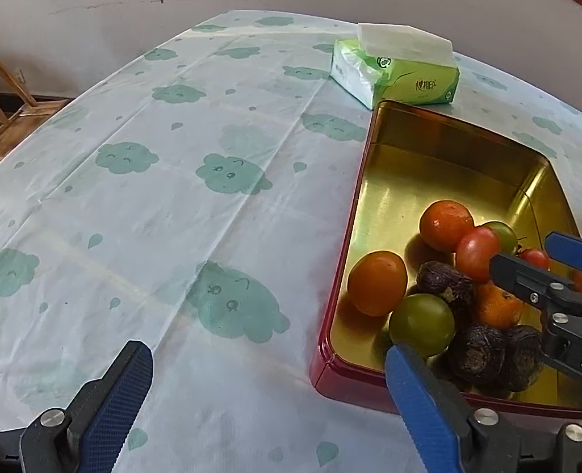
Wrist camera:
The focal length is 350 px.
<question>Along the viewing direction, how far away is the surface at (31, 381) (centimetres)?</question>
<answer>15.9</answer>
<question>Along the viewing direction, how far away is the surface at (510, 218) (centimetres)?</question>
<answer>27.3</answer>
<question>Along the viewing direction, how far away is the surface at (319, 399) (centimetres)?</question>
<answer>17.4</answer>
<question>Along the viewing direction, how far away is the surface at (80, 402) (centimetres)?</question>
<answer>7.0</answer>
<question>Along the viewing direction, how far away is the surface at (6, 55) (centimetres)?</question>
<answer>126.7</answer>
